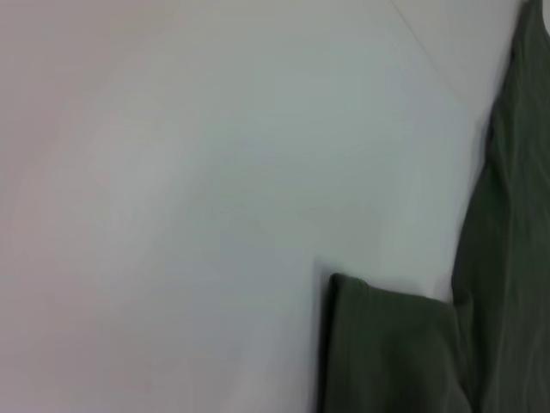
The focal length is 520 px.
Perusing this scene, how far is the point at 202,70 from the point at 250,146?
3.3 centimetres

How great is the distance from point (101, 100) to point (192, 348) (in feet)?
0.263

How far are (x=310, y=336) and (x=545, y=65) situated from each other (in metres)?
0.421

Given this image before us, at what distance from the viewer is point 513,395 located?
0.951 feet

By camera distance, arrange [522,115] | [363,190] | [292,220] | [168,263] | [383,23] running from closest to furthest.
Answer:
[168,263]
[292,220]
[363,190]
[383,23]
[522,115]

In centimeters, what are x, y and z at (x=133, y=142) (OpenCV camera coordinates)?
(-4.2, -2.1, 16.4)

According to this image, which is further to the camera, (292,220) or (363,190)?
(363,190)

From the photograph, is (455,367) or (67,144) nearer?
(67,144)

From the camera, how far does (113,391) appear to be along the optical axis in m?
0.140

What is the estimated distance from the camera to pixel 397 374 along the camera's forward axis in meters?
0.222

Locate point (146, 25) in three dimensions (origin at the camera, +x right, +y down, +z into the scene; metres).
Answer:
(-0.042, -0.063, 0.180)

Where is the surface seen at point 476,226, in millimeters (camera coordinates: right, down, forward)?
(123, 10, 313)

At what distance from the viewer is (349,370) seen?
20.4cm

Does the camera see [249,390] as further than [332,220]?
No

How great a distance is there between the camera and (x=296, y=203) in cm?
21.1

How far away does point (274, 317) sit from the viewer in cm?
18.6

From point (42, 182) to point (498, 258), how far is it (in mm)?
259

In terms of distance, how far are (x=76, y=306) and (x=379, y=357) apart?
131 mm

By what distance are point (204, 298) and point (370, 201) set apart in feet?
0.363

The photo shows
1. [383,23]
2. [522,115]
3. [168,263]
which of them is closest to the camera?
[168,263]

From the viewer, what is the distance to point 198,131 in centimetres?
18.4

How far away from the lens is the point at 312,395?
7.48 inches

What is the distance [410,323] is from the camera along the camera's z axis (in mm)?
237
